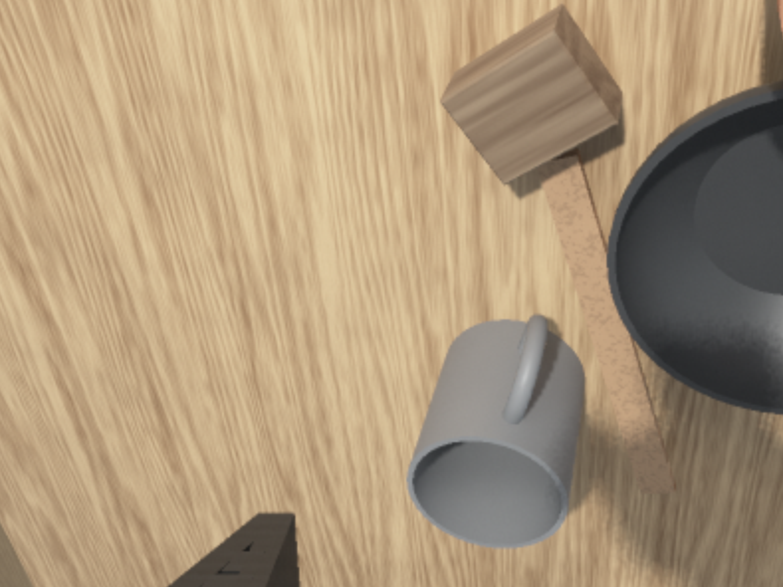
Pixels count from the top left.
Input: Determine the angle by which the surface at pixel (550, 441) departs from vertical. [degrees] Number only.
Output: 0
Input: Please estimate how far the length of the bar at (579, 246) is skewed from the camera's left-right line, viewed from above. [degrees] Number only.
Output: 68
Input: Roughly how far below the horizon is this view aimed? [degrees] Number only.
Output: 49
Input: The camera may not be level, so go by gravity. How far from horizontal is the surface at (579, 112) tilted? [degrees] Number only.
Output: 0
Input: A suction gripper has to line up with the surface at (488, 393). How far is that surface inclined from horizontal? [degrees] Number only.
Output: 90
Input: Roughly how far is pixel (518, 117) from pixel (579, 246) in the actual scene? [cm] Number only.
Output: 9
